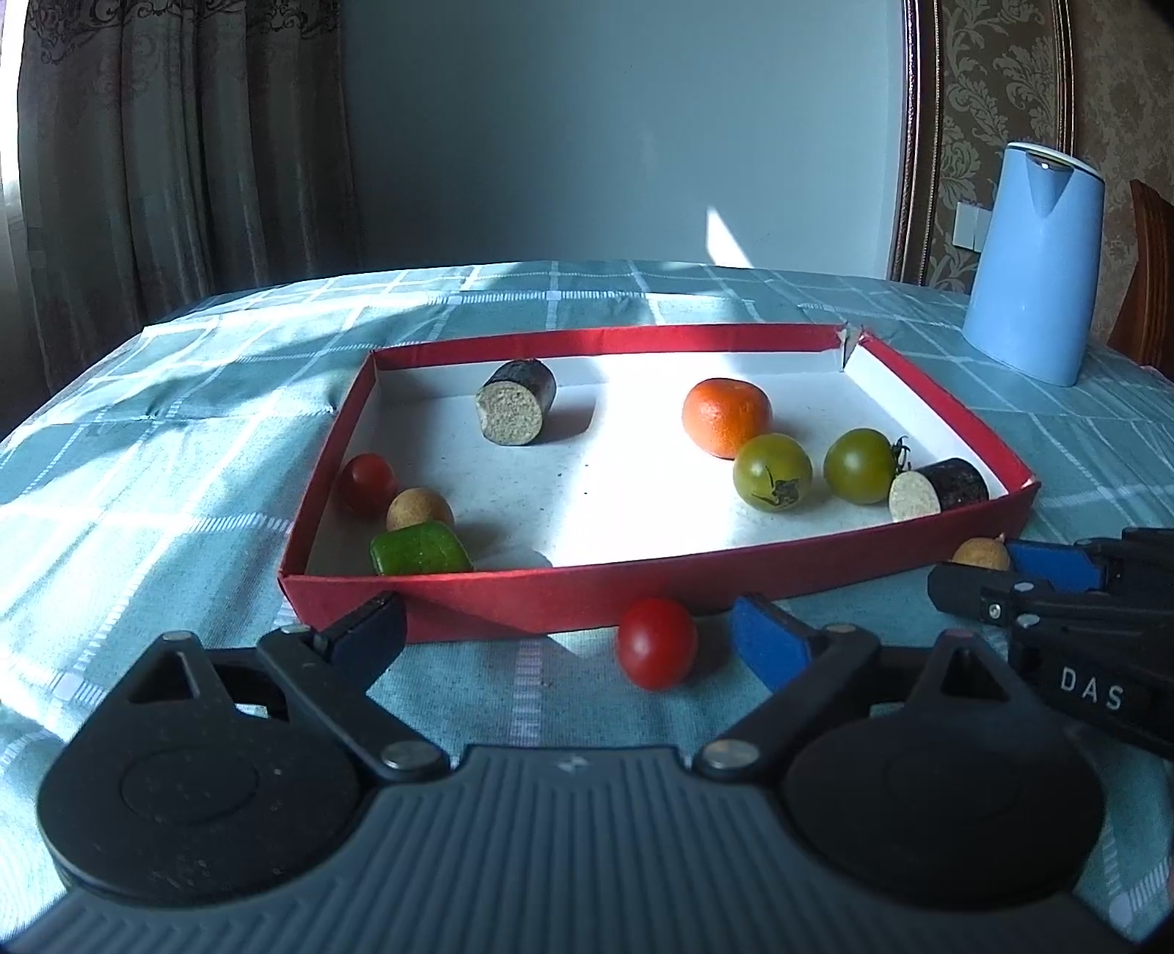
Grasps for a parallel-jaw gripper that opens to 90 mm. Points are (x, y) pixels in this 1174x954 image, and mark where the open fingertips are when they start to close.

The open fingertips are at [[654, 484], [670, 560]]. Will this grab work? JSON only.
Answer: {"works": false, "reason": "misses"}

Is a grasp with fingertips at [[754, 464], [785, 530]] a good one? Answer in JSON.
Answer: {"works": true}

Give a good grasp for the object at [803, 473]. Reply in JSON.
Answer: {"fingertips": [[712, 465], [827, 522]]}

